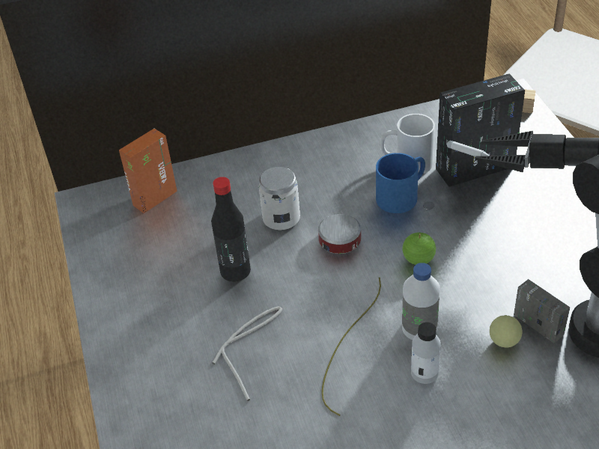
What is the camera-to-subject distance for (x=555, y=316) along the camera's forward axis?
1598mm

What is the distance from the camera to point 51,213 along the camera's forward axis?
320.4cm

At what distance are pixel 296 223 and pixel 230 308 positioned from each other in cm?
24.7

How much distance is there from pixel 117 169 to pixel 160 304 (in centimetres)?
63.1

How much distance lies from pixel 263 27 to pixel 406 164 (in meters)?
0.51

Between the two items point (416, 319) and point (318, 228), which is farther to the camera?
point (318, 228)

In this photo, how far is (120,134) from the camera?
2.23 metres

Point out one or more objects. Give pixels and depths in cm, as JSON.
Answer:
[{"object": "jar", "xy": [279, 198], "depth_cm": 181.7}]

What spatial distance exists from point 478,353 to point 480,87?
54.7 centimetres

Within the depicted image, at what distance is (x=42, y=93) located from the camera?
6.849 feet

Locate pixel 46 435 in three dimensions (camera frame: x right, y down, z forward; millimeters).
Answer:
(-697, 584, 2556)

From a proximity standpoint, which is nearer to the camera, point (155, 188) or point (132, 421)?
point (132, 421)

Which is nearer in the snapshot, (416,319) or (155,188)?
(416,319)

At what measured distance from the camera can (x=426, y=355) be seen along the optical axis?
1.54 m

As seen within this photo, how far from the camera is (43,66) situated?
80.40 inches

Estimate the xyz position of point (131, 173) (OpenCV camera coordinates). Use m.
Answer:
(-0.341, -0.102, 1.877)

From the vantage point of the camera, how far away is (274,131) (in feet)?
7.75

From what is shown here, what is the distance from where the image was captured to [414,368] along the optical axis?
158.2 cm
